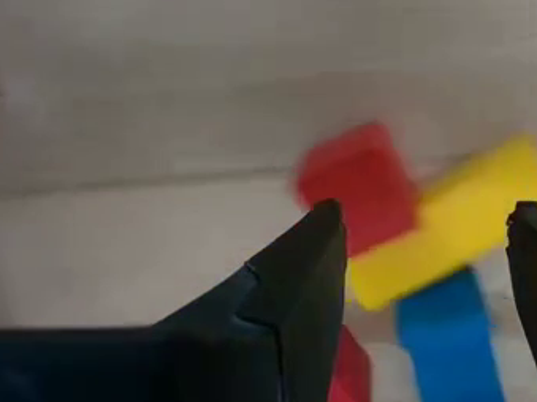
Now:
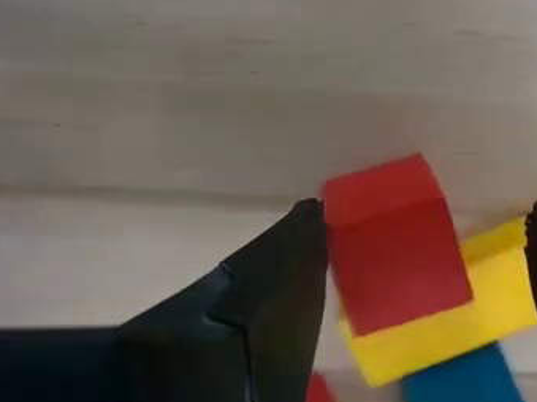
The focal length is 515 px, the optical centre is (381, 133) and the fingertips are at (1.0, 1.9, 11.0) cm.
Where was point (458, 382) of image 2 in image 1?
[437, 300]
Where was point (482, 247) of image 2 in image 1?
[438, 189]
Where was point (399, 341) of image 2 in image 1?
[382, 267]
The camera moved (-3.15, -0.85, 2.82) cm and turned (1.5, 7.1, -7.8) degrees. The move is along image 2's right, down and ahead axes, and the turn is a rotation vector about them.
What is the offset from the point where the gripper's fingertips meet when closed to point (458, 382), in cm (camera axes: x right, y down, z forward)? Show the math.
Match in image 1: (437, 300)
Lens distortion: small
Without the rotation = (437, 300) rotated by (-1.5, -7.1, 7.8) degrees = (349, 316)
Parallax in x = 349 - 458 = -109 px
Pixels from centre = 349 - 381 = -32 px
Depth = (focal length * move right - pixels from centre * move ahead) / parallax = (515 * (-3.15) - (-32) * 2.82) / (-109) = (-1622.25 - (-90.24)) / (-109) = -1532.01 / (-109) = 14.1 cm
Right of the camera = (x - centre x) * depth / focal length = (458 - 381) * 14.1 / 515 = 2.1 cm
Down from the camera = (y - centre y) * depth / focal length = (382 - 133) * 14.1 / 515 = 6.8 cm
Offset = (right, down, depth) - fingertips = (2.1, 6.8, 14.1) - (1.0, 1.9, 11.0) = (1.1, 4.9, 3.1) cm
Between the fingers? no
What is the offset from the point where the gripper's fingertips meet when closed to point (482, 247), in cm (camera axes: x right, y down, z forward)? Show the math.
Match in image 1: (438, 189)
Lens distortion: small
Without the rotation = (438, 189) rotated by (-1.5, -7.1, 7.8) degrees = (365, 205)
Parallax in x = 365 - 482 = -117 px
Pixels from centre = 365 - 381 = -16 px
Depth = (focal length * move right - pixels from centre * move ahead) / parallax = (515 * (-3.15) - (-16) * 2.82) / (-117) = (-1622.25 - (-45.12)) / (-117) = -1577.13 / (-117) = 13.5 cm
Right of the camera = (x - centre x) * depth / focal length = (482 - 381) * 13.5 / 515 = 2.6 cm
Down from the camera = (y - centre y) * depth / focal length = (247 - 133) * 13.5 / 515 = 3.0 cm
Offset = (right, down, depth) - fingertips = (2.6, 3.0, 13.5) - (1.0, 1.9, 11.0) = (1.6, 1.1, 2.5) cm
Between the fingers? no
